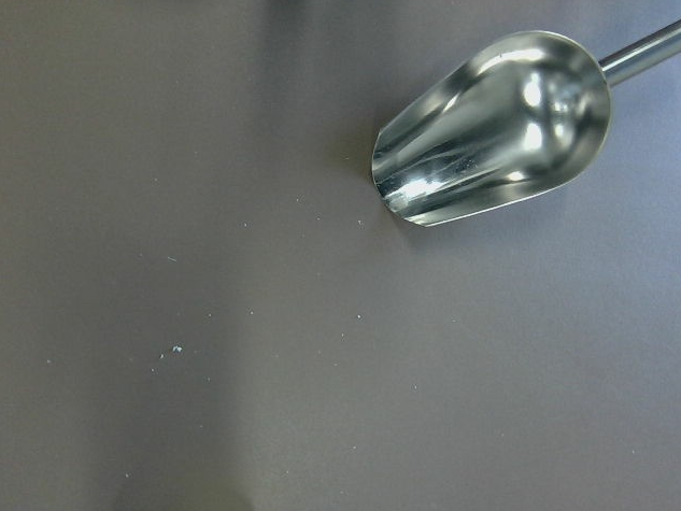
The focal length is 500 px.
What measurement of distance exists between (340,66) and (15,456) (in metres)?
0.321

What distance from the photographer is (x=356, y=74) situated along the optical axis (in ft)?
1.072

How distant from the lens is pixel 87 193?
31.1cm

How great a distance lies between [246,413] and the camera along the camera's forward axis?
320mm

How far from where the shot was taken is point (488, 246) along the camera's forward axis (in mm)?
335

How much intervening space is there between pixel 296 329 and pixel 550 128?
0.204m

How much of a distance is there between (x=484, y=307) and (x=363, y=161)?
4.99 inches

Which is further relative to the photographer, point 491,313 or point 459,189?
point 491,313

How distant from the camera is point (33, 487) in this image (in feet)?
1.012

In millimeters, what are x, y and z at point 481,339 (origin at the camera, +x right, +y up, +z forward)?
(95, -56, 335)

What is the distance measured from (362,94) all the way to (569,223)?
0.166 m

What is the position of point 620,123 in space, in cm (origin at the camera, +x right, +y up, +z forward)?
(19.4, 9.2, 34.4)

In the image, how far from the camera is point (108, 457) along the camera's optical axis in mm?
313

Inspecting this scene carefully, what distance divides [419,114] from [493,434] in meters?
0.217

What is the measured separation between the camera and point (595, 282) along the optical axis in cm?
34.2

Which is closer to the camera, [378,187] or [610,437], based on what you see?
[378,187]

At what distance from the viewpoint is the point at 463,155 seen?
0.310m

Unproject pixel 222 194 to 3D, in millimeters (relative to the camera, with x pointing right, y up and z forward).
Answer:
(-76, 39, 319)

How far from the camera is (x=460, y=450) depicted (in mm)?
334

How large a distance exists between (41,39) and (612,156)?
0.382 m
